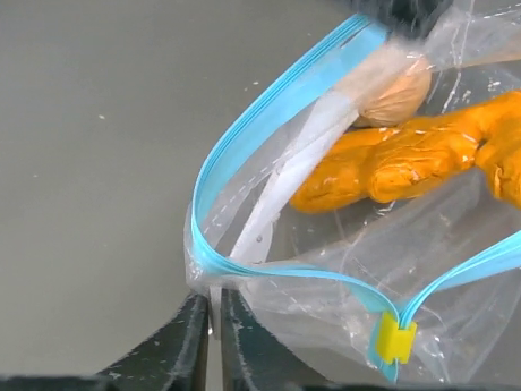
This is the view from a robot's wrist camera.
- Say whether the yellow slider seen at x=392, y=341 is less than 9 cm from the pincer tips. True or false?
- true
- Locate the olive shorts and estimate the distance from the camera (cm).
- No olive shorts in view, so I can't say.
